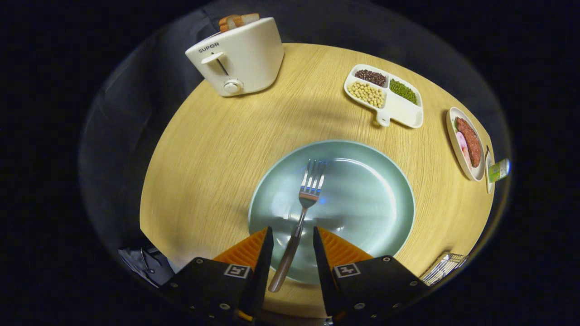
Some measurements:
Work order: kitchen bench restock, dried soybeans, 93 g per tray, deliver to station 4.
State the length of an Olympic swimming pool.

50 metres

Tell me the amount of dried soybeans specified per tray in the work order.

93 g

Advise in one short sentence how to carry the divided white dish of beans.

Keep it level and move it slowly so the beans don't spill or mix.

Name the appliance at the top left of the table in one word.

Toaster

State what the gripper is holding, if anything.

Nothing, its jaws are open

What distance separates the spot at (396, 92) from the camera? Answer in centimeters. Format: JSON

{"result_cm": 20.3}

